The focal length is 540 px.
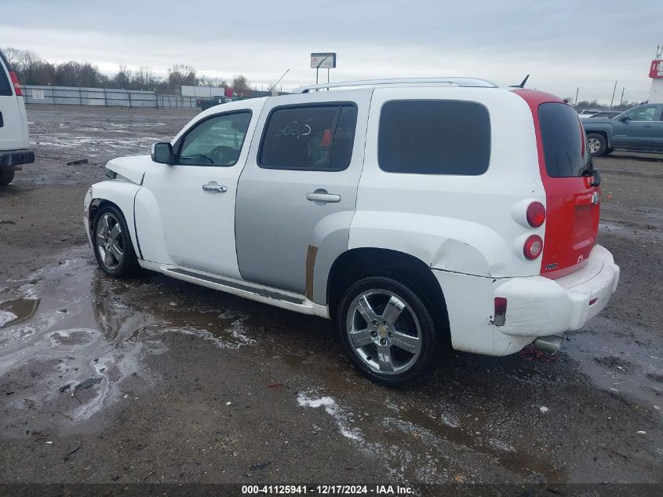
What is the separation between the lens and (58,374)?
12.1 ft

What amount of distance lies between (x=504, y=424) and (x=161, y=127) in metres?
26.6

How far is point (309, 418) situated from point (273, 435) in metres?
0.27

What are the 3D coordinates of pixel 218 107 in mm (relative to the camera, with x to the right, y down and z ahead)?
(-985, -1231, 4680)

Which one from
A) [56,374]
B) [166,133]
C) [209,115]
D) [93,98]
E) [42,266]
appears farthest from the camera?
[93,98]

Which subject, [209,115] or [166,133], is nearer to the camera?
[209,115]

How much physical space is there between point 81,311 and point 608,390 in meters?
4.30

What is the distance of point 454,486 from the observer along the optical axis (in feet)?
8.96

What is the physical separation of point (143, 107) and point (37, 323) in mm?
59617

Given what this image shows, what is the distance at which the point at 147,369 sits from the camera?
3809 mm

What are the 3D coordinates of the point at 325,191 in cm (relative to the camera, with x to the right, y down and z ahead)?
(-4, -40, 372)

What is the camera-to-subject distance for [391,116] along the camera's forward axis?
3578mm

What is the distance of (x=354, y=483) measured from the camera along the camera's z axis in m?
2.74

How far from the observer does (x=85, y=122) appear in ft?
94.1

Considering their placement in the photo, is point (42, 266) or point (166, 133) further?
point (166, 133)

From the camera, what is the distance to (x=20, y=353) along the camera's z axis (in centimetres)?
397

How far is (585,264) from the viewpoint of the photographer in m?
3.68

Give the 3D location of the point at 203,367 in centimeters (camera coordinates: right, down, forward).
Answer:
(-92, 85, 387)

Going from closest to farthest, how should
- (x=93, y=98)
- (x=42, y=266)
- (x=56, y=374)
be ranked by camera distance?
1. (x=56, y=374)
2. (x=42, y=266)
3. (x=93, y=98)

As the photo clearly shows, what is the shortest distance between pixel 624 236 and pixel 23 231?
8510 mm

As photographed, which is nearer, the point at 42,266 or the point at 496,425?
the point at 496,425

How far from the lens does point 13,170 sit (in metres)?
10.2

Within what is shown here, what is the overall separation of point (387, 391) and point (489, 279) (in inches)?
43.1
